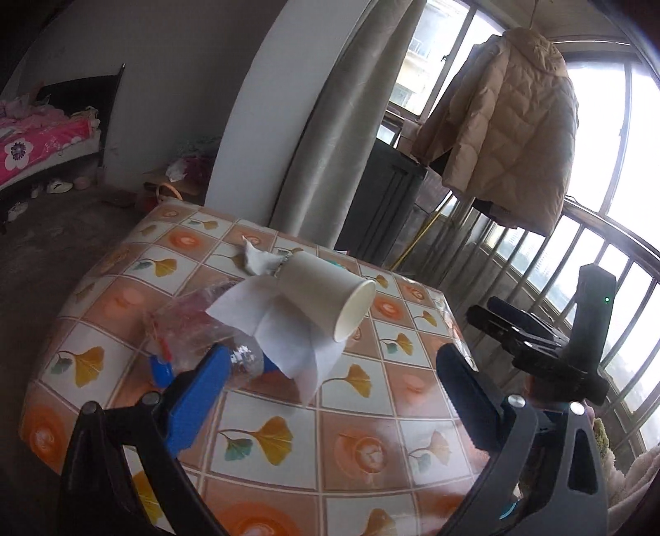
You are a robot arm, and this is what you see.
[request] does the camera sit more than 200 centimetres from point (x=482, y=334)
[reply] no
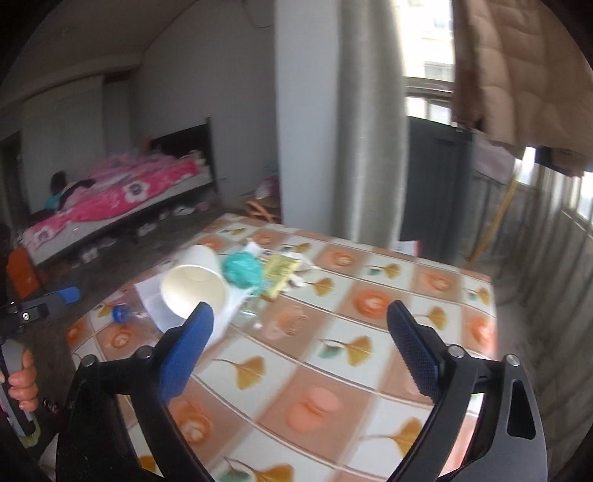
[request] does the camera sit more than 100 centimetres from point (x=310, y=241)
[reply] no
